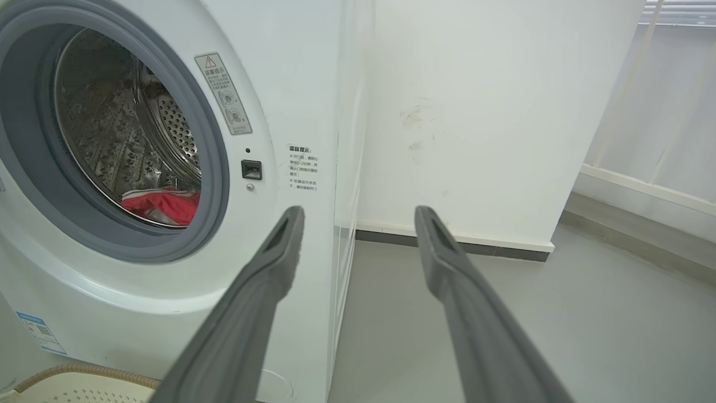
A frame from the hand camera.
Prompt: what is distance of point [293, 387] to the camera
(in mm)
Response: 483 mm.

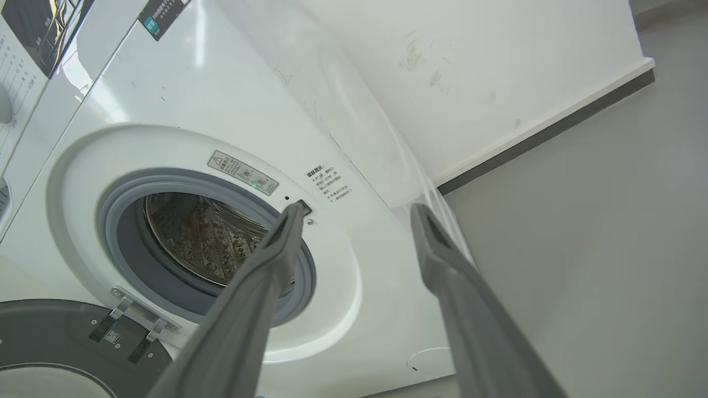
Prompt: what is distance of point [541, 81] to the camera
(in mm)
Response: 772 mm.

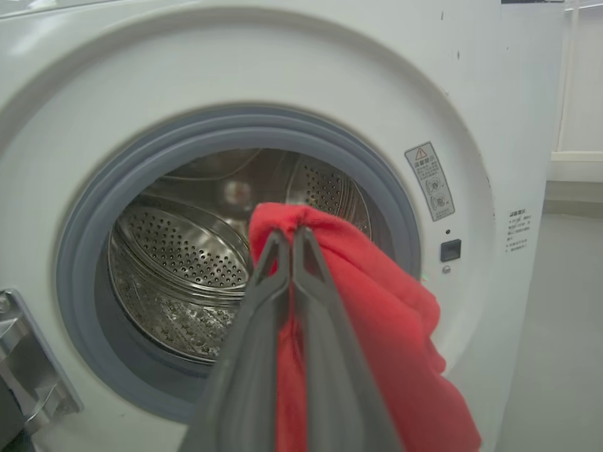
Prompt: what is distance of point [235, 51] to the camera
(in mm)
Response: 217 mm.

